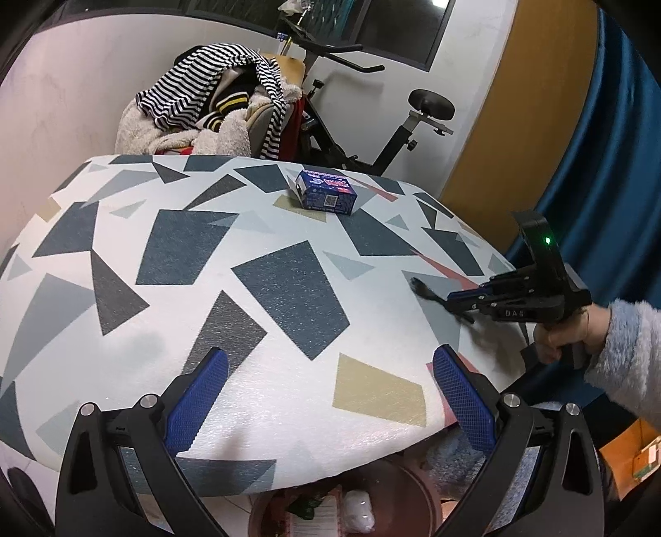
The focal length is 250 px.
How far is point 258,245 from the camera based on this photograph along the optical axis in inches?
11.52

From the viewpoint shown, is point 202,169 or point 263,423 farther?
point 202,169

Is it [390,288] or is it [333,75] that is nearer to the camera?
[390,288]

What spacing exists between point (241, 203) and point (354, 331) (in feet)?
0.833

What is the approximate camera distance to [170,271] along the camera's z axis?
0.732 feet

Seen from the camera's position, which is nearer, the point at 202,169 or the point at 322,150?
the point at 202,169

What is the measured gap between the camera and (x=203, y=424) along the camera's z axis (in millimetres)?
135

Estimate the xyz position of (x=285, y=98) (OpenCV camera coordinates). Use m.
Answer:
(-0.149, -0.613, 0.719)

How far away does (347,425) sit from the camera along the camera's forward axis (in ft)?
0.544

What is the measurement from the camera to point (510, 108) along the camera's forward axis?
18.54 inches

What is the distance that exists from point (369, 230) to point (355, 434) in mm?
305

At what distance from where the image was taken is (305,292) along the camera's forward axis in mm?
257

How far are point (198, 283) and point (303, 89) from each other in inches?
46.87

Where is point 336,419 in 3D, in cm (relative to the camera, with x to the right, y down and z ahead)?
(0.6, 10.8, 16.7)

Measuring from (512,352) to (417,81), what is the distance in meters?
1.313

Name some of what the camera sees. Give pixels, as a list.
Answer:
- fleecy blue sleeve (628, 355)

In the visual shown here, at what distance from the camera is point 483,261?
454 millimetres

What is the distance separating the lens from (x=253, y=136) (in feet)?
2.019
